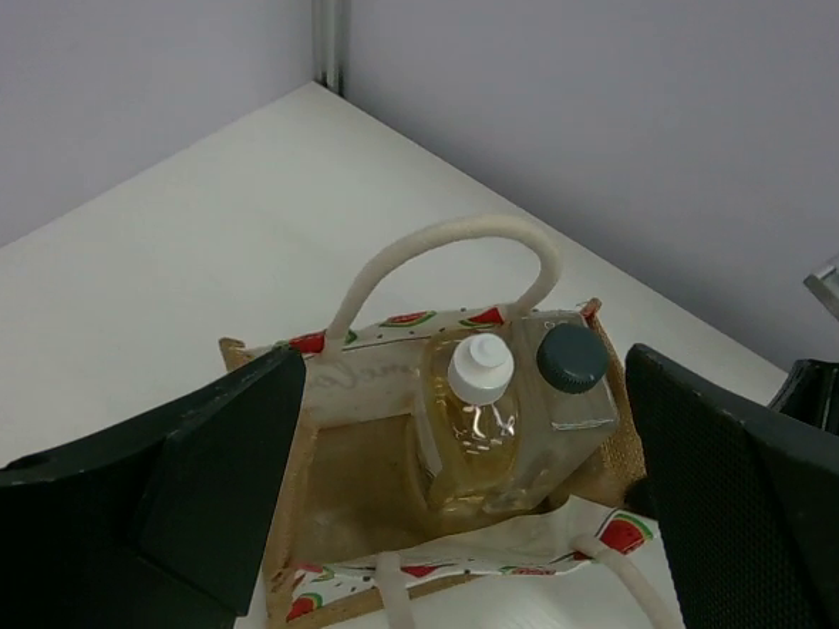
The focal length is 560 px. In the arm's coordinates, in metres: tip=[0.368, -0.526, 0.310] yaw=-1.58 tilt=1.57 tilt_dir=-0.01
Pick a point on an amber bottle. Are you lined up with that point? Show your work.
Amber bottle: pixel (479, 416)
Spot straight below the gripper: (391, 592)
Gap right in the picture: about 0.033 m
Gap up in the picture: about 0.054 m
Picture right, in the arm's axes = (cos(yaw), sin(yaw)) = (cos(-1.58), sin(-1.58)) = (-0.009, -1.000)
Picture up, in the arm's axes = (-sin(yaw), cos(yaw)) = (1.000, -0.009)
Move = gap right * picture right + gap up * picture up = 0.033 * (-0.009, -1.000) + 0.054 * (1.000, -0.009) = (0.054, -0.033) m
Target = tip + move = (0.368, -0.526) + (0.054, -0.033) = (0.422, -0.559) m
Length of the move = sqrt(0.054^2 + (-0.033)^2) = 0.063 m
Lined up (within 0.02 m)? 0.063 >= 0.02, so no
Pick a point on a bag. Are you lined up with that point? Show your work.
Bag: pixel (341, 480)
Spot straight below the gripper: (391, 592)
Gap right in the picture: about -0.042 m
Gap up in the picture: about 0.069 m
Picture right, in the arm's axes = (cos(yaw), sin(yaw)) = (cos(-1.58), sin(-1.58)) = (-0.009, -1.000)
Picture up, in the arm's axes = (-sin(yaw), cos(yaw)) = (1.000, -0.009)
Move = gap right * picture right + gap up * picture up = -0.042 * (-0.009, -1.000) + 0.069 * (1.000, -0.009) = (0.069, 0.041) m
Target = tip + move = (0.368, -0.526) + (0.069, 0.041) = (0.437, -0.485) m
Length of the move = sqrt(0.069^2 + 0.041^2) = 0.080 m
Lined up (within 0.02 m)? 0.080 >= 0.02, so no
